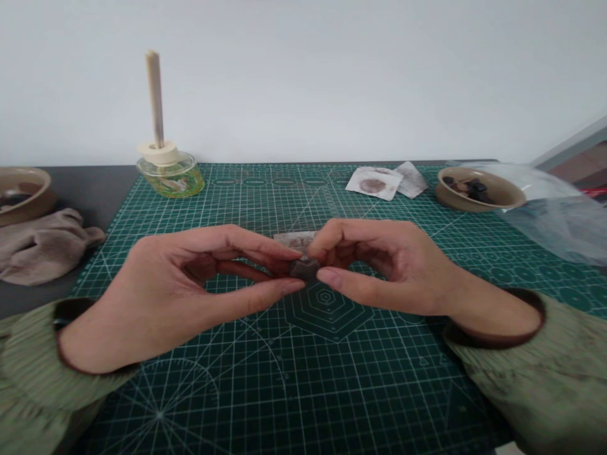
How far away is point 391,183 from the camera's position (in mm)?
330

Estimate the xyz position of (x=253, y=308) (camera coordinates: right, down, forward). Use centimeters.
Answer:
(-2.9, 6.1, 10.9)

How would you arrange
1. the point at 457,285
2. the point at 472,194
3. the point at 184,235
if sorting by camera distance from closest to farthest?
1. the point at 184,235
2. the point at 457,285
3. the point at 472,194

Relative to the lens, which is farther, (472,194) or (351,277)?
(472,194)

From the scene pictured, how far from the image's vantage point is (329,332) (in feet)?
0.60

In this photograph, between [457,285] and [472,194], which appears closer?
[457,285]

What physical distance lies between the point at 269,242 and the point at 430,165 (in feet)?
1.42

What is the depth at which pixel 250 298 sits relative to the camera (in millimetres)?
108

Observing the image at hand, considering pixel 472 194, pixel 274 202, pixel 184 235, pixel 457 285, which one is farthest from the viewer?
pixel 472 194

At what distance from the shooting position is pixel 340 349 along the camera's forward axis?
17.5 cm

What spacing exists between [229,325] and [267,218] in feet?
0.54

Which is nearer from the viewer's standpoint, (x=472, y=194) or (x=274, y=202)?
(x=274, y=202)

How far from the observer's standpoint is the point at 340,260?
0.17 m

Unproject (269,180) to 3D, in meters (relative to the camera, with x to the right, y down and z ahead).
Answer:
(-0.057, -0.102, 0.319)

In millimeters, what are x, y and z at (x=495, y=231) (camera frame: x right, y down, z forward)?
(266, 8, 305)

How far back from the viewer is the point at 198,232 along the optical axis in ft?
0.37

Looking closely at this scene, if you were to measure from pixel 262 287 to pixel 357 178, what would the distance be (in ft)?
0.94

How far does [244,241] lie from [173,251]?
0.04 metres

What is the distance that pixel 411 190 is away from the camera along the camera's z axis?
33.5 cm

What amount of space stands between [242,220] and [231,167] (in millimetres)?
151

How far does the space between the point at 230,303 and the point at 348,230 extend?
0.09 m

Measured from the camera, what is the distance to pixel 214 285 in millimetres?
167

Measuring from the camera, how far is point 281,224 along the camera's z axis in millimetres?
262
